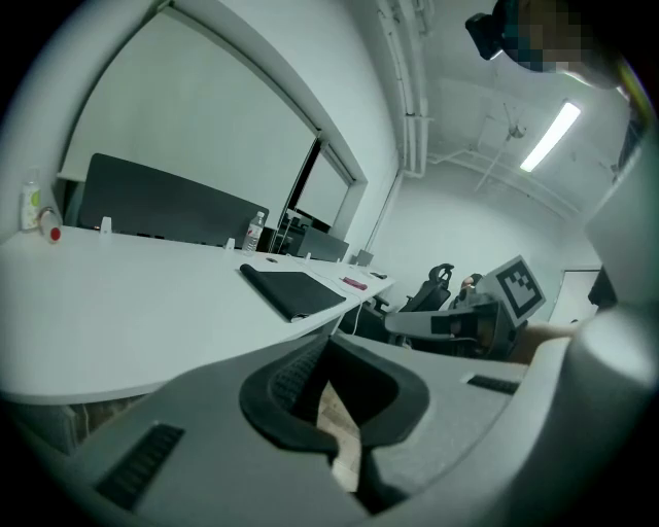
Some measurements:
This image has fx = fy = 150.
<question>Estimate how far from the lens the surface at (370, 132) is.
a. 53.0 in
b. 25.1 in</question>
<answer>a</answer>
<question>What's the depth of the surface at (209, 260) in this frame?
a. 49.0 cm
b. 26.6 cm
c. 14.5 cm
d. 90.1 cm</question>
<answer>a</answer>
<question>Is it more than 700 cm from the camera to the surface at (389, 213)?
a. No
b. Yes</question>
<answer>a</answer>
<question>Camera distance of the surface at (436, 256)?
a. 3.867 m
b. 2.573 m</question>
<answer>b</answer>
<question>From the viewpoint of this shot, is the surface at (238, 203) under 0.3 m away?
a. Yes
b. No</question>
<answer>b</answer>
